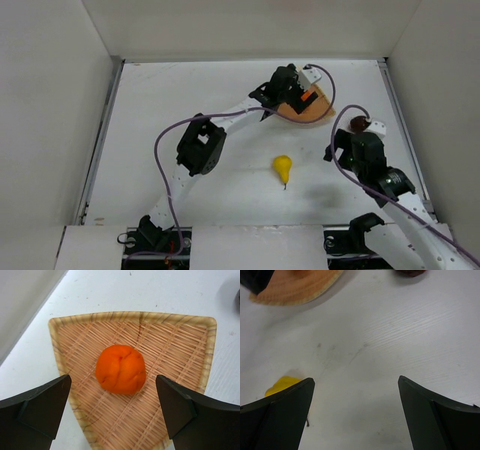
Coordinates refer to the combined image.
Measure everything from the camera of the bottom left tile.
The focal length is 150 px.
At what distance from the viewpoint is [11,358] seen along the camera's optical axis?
29.6 centimetres

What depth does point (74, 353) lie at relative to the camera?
0.746 ft

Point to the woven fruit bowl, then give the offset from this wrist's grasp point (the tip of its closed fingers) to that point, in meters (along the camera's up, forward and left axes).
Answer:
[180, 345], offset (0.041, 0.058, -0.094)

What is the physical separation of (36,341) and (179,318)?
26.7 cm

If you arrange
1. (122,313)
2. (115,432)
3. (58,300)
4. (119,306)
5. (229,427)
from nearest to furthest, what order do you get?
(229,427) < (115,432) < (122,313) < (119,306) < (58,300)

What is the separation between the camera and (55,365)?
26.8cm

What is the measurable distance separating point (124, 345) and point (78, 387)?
0.307ft

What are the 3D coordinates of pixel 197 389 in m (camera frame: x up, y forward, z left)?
(-0.035, 0.185, -0.103)

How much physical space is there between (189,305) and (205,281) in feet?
0.163

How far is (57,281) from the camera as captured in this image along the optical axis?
0.320 metres

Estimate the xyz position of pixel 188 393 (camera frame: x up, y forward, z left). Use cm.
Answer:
(-2.0, 9.2, -4.5)

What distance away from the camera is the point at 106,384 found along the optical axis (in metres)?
0.183

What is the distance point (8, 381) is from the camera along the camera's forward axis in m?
0.283

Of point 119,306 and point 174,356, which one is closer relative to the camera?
point 174,356

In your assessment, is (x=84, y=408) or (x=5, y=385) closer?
(x=84, y=408)

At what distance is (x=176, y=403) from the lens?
98mm

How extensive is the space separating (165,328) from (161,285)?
101mm

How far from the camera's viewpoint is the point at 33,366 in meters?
0.279
